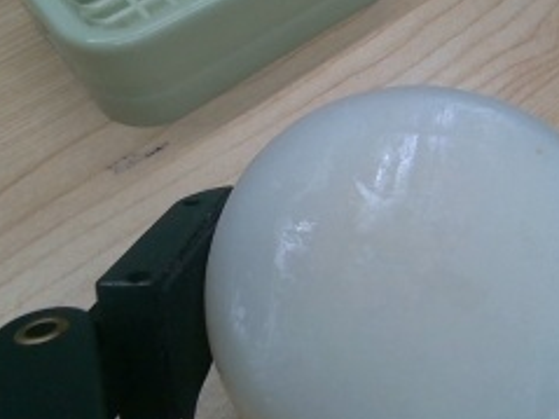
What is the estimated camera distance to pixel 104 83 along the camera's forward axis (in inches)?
6.15

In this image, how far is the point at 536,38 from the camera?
0.17 m

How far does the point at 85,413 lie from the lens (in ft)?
0.18

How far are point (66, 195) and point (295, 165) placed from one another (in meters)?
0.11

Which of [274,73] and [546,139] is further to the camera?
[274,73]

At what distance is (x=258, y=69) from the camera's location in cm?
17.4

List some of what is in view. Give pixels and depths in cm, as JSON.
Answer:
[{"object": "soap dish", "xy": [202, 1], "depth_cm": 14.7}, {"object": "round white soap bar", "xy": [426, 282], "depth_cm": 6.5}]

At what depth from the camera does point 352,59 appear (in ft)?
0.57

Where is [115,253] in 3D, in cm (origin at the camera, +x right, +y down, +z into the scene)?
(-4.5, 1.2, 15.1)

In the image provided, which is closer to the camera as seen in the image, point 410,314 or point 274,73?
point 410,314

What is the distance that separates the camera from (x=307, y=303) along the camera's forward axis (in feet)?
0.22

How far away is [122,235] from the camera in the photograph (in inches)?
6.01

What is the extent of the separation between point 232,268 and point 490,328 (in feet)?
0.12

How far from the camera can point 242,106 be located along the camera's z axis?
169 millimetres

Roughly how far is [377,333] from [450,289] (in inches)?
0.44

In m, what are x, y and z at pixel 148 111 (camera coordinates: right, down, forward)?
(-0.040, -0.031, 0.164)

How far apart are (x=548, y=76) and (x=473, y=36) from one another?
3.0cm

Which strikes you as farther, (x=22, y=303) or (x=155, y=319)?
(x=22, y=303)
